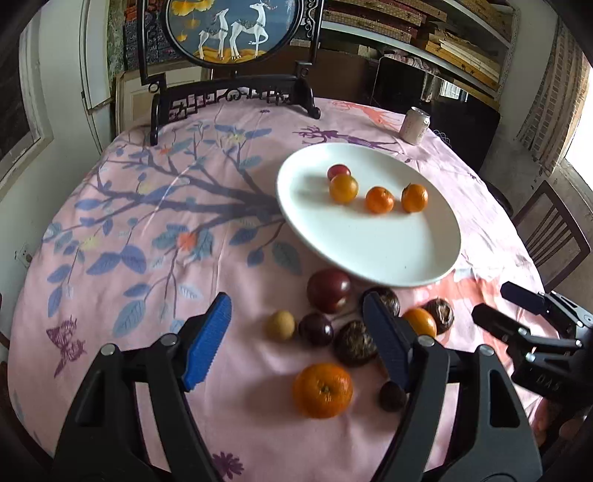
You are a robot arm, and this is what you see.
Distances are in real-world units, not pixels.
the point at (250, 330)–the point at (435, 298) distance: 20.3 cm.
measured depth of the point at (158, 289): 18.7 cm.
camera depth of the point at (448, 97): 177.7 cm.
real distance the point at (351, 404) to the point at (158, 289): 20.2 cm.
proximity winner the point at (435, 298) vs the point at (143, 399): The point at (143, 399).
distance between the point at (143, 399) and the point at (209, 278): 13.4 cm.
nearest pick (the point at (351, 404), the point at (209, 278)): The point at (351, 404).
